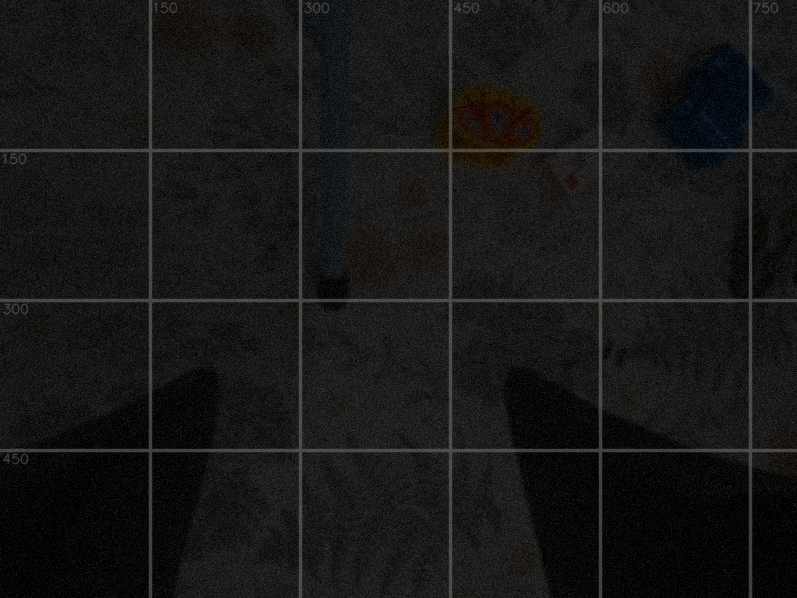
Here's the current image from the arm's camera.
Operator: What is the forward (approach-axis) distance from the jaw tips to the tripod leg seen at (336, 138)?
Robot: 13.6 cm from the fingertips.
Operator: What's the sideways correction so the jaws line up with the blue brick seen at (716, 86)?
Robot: 25.4 cm right.
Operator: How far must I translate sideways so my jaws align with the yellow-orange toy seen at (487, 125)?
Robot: I'd say 7.5 cm right.
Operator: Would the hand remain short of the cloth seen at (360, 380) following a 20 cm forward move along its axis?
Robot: No
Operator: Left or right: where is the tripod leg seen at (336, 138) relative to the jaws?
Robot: From what I can see, left.
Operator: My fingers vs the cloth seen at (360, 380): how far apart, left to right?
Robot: About 0.5 cm left.
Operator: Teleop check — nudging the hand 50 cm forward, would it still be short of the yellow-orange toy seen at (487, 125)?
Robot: No
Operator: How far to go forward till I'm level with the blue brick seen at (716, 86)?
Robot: The blue brick seen at (716, 86): 29.1 cm.
